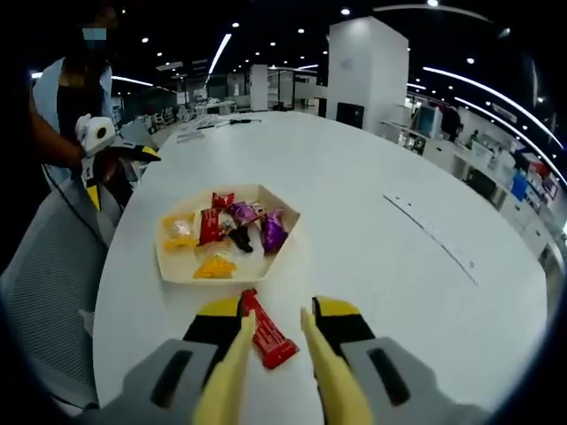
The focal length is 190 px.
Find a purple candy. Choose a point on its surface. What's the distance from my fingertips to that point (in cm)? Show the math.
Where the fingertips would meet: pixel (295, 292), depth ≈ 12.8 cm
Purple candy: pixel (275, 235), depth ≈ 24.0 cm
Forward = object depth − fingertip depth = 24.0 − 12.8 = 11.2 cm
Right of the fingertips ≈ -1.8 cm
Down from the fingertips ≈ -3.2 cm
Total distance = √(forward² + right² + down²) = √(11.2² + (-1.8)² + (-3.2)²) = 11.8 cm
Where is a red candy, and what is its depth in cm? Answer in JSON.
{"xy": [209, 216], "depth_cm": 27.8}
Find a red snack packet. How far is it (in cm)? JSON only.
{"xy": [221, 201], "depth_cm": 30.9}
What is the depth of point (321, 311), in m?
0.088
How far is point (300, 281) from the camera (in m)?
0.214
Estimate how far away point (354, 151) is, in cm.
62.6
